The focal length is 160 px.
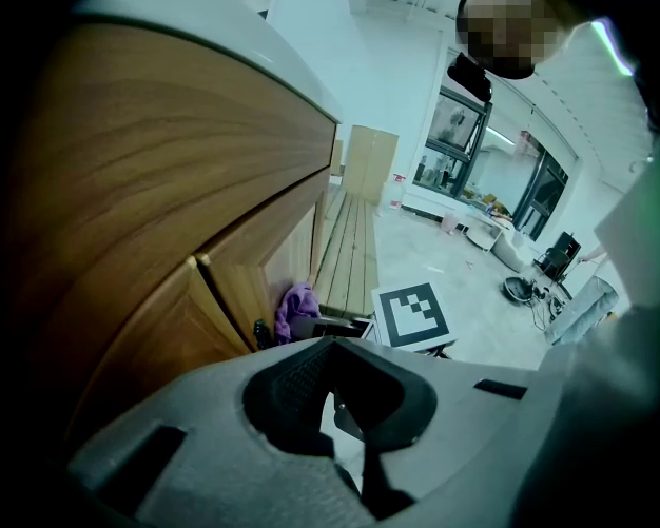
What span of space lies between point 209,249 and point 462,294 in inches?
61.19

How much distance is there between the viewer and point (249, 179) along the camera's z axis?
72 mm

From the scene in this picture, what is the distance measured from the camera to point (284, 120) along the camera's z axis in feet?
0.258

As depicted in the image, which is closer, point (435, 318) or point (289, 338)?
point (435, 318)

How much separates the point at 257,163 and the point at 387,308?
145 mm

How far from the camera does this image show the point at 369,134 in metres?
1.640

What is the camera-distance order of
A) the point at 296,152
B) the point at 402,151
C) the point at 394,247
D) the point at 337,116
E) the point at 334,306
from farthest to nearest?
the point at 402,151
the point at 394,247
the point at 334,306
the point at 337,116
the point at 296,152

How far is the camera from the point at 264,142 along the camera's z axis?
0.070 meters

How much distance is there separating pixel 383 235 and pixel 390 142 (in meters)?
1.324

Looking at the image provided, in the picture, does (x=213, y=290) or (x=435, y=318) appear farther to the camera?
(x=435, y=318)

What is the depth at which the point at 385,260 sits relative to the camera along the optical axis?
3.904 ft

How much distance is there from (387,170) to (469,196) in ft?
5.476

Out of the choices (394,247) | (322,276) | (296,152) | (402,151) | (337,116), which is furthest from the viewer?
(402,151)

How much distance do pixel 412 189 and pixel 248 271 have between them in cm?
253.5

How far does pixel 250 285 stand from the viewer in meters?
0.104

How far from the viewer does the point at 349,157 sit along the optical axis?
1.854 metres

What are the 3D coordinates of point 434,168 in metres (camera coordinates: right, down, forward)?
(1.609, -1.459, 1.940)

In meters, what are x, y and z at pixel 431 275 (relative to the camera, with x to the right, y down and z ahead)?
(0.835, 0.101, 1.181)

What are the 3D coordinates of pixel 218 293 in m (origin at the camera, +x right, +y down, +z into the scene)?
(-0.057, 0.016, 0.073)

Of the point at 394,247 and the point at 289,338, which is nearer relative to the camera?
the point at 289,338

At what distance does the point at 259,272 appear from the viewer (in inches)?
4.57

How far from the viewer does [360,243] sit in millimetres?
1155

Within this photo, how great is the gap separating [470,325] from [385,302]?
4.149 ft
